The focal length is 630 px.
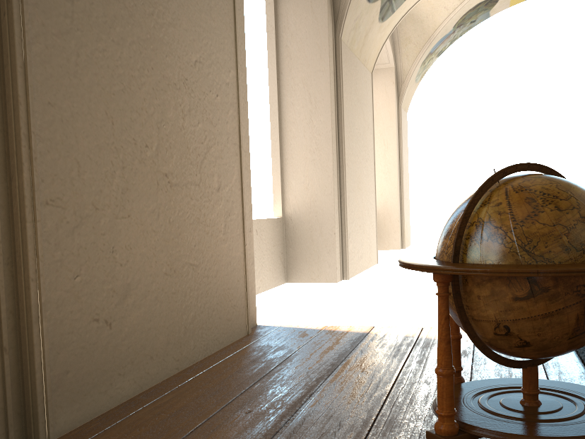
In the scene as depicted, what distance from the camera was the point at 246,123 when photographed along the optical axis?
6.82m

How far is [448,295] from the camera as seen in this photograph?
2.80 metres

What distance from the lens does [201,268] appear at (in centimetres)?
543

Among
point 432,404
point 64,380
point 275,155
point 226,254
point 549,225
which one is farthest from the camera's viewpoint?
point 275,155

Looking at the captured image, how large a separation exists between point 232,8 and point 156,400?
3931 mm

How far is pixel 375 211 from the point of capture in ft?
45.4

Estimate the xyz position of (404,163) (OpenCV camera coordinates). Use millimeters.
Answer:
(3382, -1681, 18892)

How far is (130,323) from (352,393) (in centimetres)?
160

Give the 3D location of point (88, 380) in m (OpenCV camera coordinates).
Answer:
(-1.26, 0.99, 3.87)

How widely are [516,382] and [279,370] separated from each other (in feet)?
6.56

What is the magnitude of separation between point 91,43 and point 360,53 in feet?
29.8

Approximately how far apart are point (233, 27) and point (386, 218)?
12453 mm

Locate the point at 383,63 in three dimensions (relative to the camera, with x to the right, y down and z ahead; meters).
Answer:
(2.61, -4.45, 17.99)

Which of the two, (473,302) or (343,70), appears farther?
(343,70)

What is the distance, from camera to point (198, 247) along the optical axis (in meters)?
5.38

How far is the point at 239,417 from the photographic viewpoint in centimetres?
379

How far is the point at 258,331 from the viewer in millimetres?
6503

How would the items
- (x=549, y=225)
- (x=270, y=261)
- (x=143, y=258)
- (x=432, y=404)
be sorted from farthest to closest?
(x=270, y=261) > (x=143, y=258) > (x=432, y=404) > (x=549, y=225)

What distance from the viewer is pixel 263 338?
6128mm

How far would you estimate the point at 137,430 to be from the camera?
3.65 m

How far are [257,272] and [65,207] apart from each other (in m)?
5.91

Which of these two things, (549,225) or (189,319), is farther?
(189,319)
